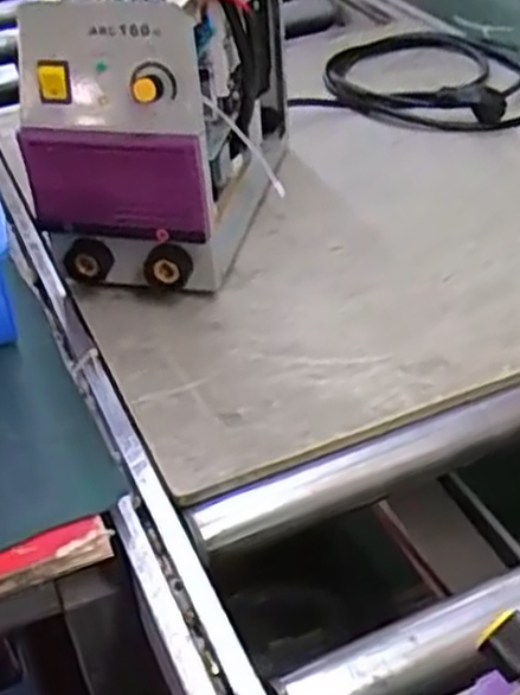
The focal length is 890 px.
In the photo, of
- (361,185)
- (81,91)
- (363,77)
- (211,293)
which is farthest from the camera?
(363,77)

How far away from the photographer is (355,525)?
1087mm

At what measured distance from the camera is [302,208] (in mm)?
869

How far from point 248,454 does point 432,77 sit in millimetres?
658

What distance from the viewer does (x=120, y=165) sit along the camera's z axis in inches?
26.61

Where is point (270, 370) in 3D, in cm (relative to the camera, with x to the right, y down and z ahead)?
(0.8, 1.8, 69.9)

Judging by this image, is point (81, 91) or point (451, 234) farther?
point (451, 234)

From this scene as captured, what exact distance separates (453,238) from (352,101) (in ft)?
0.935

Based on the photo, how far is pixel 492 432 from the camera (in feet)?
2.203

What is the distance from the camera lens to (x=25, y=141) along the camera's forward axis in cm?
70.7

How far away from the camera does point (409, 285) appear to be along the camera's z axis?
753 millimetres

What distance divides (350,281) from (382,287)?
0.030 metres

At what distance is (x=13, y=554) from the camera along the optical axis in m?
0.538

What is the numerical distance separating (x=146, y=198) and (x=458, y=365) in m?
0.275

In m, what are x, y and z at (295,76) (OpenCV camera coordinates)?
(0.041, -0.315, 1.046)

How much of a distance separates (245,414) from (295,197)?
0.299 m

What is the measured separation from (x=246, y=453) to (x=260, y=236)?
27.9cm

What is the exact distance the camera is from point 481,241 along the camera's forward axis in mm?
810

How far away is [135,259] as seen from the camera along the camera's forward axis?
0.738 m

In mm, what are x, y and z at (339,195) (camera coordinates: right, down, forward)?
(78, -149, 874)

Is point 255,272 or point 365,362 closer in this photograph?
point 365,362

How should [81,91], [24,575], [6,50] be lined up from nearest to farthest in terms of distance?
1. [24,575]
2. [81,91]
3. [6,50]

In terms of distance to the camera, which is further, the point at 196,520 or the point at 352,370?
the point at 352,370
